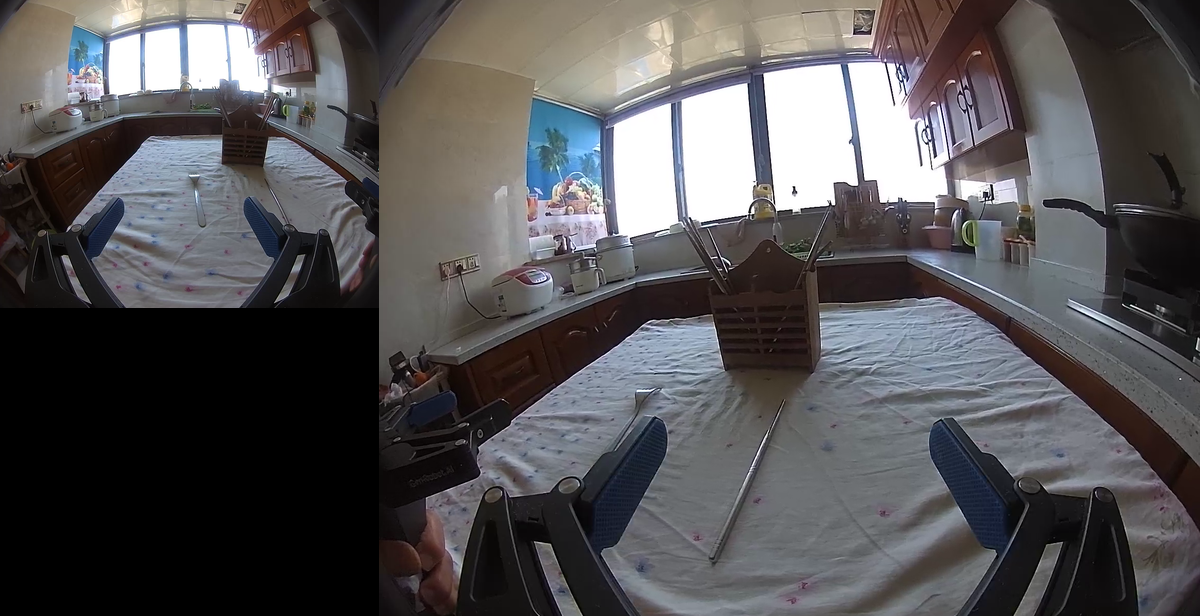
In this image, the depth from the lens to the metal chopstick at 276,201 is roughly 10.1 inches.
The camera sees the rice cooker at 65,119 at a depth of 35.2 inches.
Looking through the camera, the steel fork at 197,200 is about 11.4 inches away.
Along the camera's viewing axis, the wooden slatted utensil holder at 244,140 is 16.0 inches out.
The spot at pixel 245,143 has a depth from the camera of 16.0 inches.
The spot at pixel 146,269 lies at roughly 5.8 inches from the camera.
